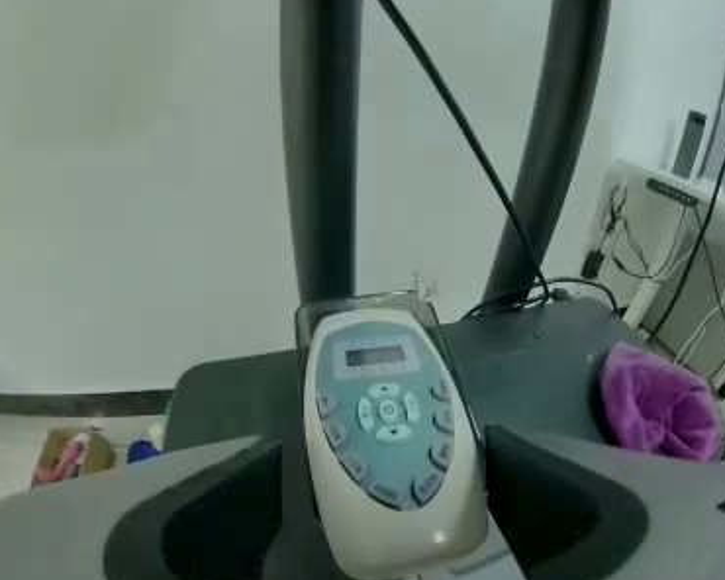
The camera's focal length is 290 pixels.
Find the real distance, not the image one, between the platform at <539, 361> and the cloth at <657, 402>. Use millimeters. 112 mm
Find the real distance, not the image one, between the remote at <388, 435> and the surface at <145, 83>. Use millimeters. 589 mm
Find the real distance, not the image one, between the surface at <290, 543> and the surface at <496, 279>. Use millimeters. 284 mm
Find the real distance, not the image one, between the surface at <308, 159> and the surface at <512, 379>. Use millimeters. 227 mm
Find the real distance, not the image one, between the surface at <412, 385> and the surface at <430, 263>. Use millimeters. 632 mm
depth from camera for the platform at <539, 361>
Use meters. 0.234 m
